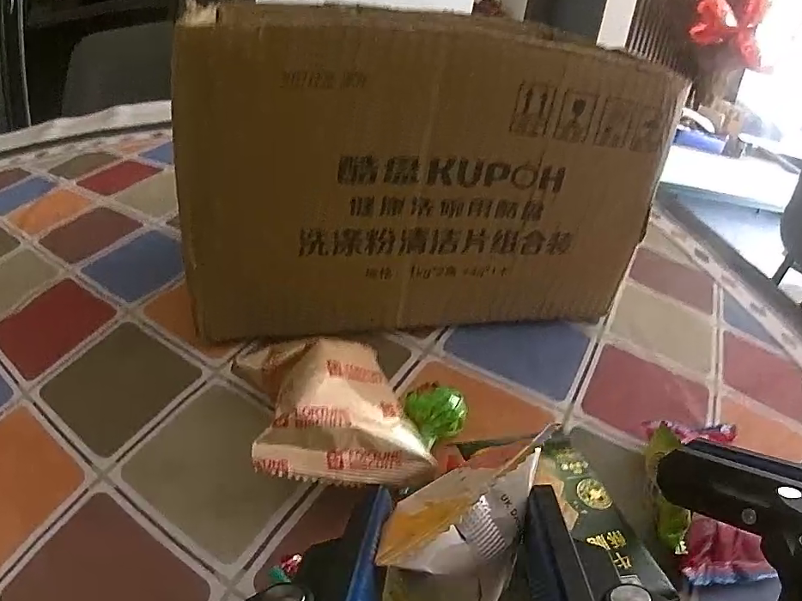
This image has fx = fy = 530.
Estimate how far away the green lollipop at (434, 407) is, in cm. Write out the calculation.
Real size ≈ 2.4 cm
Edges: (423, 385), (451, 437)
Size in pixels = sqrt((451 - 423)^2 + (437 - 385)^2) = 59 px
Depth = focal length * real size / size in pixels = 530 * 2.4 / 59 = 21.6 cm
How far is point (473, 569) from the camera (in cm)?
10.2
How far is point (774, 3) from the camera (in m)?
1.981
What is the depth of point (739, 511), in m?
0.134
